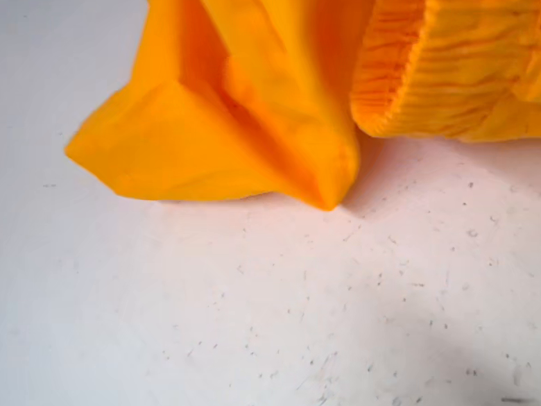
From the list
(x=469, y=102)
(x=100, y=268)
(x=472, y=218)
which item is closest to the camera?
(x=469, y=102)

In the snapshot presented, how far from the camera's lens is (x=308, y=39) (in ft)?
0.459

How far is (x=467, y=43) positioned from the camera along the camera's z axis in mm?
122

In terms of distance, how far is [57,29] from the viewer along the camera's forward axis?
0.461 metres

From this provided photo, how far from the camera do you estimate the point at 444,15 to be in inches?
4.61

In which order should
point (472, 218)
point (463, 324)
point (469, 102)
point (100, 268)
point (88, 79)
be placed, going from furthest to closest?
point (88, 79)
point (100, 268)
point (472, 218)
point (463, 324)
point (469, 102)

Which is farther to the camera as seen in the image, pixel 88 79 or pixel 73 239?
pixel 88 79

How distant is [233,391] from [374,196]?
10.6 centimetres

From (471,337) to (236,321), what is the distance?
0.356 feet

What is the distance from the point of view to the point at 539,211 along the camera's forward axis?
0.193 metres

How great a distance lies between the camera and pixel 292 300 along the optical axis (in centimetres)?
22.5

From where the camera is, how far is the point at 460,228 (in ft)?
0.674

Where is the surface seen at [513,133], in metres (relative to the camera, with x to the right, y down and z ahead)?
(0.093, -0.025, 0.164)

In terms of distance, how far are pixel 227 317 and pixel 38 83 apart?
0.941 ft

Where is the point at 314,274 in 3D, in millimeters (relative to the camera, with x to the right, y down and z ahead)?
(23, 32, 227)

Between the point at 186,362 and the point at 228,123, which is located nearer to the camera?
the point at 228,123

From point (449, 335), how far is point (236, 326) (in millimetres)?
99

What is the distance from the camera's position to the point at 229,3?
14.9 centimetres

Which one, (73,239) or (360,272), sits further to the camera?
(73,239)

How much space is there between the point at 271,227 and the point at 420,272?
0.083 m

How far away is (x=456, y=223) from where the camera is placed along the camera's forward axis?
8.19 inches

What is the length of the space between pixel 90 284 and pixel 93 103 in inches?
5.79

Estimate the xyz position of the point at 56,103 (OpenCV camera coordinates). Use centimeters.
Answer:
(-15.9, -7.4, 39.6)
